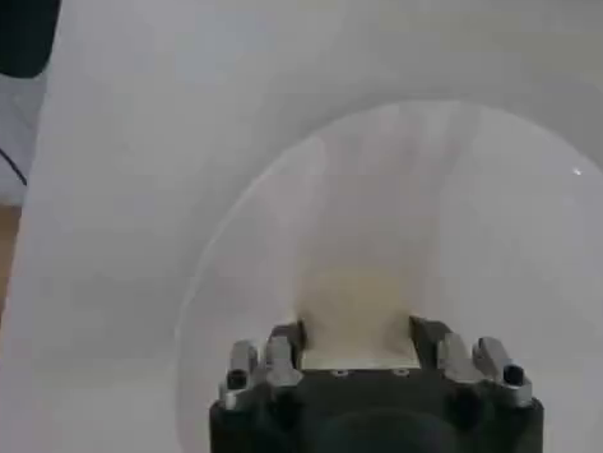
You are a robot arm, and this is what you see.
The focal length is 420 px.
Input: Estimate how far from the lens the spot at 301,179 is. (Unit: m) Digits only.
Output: 0.231
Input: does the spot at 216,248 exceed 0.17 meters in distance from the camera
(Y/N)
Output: Y.
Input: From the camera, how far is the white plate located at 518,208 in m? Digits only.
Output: 0.251
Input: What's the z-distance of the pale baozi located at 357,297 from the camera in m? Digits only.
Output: 0.226
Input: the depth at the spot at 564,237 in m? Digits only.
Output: 0.254
